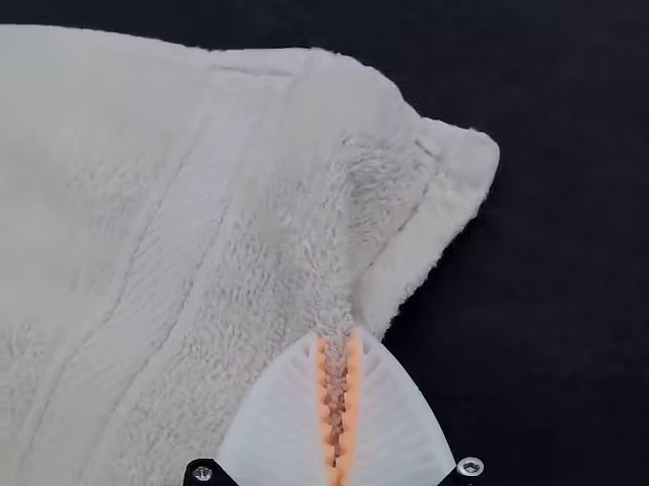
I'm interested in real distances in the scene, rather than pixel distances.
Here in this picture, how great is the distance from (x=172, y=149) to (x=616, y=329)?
0.14 m

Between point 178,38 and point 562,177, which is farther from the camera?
point 178,38

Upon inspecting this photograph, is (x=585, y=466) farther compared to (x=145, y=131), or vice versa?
(x=145, y=131)

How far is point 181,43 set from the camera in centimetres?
18.4

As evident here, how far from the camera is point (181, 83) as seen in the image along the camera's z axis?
0.17m

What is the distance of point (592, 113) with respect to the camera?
0.15 m

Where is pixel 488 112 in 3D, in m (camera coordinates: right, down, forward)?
(0.046, -0.042, 0.155)

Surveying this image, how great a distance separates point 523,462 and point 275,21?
0.532 ft

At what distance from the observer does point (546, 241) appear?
0.452 ft

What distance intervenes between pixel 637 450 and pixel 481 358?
5.0 centimetres

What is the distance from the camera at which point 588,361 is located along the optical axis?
124mm

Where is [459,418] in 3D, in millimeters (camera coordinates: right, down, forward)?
(30, 38, 123)

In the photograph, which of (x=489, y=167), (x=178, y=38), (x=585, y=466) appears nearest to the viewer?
(x=585, y=466)

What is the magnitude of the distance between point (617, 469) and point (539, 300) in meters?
0.05

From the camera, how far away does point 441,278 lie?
0.14m

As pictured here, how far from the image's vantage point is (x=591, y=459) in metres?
0.11

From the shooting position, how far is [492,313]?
0.13 metres

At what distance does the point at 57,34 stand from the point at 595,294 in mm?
230

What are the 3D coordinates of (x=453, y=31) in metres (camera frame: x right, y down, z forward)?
(0.041, -0.076, 0.171)

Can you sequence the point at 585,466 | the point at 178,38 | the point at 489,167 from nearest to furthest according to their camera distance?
the point at 585,466, the point at 489,167, the point at 178,38

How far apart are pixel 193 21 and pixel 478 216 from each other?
0.421 ft

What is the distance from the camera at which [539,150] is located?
0.487ft

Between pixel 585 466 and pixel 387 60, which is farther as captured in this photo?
pixel 387 60
